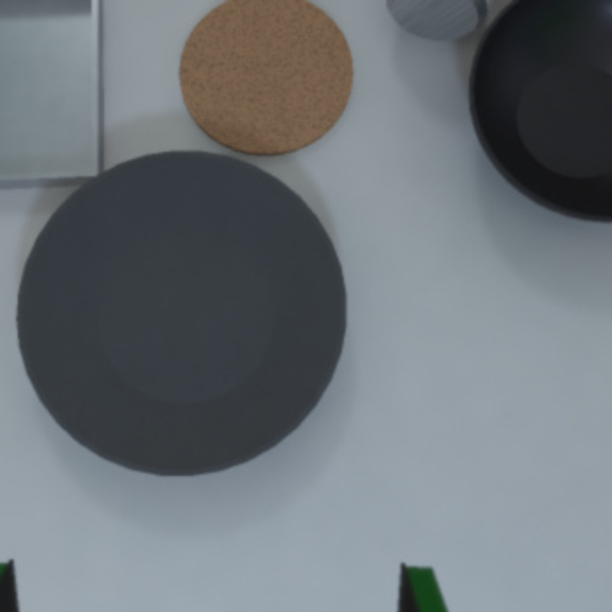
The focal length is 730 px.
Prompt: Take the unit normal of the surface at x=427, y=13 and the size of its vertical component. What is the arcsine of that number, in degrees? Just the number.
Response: 0

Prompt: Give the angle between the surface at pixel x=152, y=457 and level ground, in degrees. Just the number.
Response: 35

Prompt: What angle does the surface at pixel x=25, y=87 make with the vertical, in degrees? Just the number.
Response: 90

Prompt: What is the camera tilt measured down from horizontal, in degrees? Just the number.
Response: 79

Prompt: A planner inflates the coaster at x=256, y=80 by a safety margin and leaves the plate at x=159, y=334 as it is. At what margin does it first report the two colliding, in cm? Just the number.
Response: 2.4

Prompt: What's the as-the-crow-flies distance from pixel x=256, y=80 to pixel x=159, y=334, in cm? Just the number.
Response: 14.9

